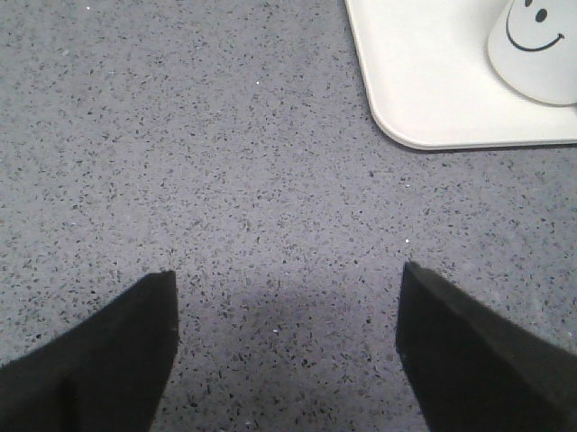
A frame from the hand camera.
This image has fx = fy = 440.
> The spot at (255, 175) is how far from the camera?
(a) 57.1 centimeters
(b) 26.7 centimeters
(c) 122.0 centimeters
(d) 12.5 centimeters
b
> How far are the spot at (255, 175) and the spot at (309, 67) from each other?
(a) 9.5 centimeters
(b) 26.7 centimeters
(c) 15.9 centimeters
a
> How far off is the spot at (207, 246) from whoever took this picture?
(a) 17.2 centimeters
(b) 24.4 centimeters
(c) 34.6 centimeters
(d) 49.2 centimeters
b
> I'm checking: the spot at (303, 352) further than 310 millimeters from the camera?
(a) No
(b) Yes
a
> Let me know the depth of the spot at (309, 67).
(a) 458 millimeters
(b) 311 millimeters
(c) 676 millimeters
b
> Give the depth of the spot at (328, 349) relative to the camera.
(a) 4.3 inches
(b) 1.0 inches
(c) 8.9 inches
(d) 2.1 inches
c
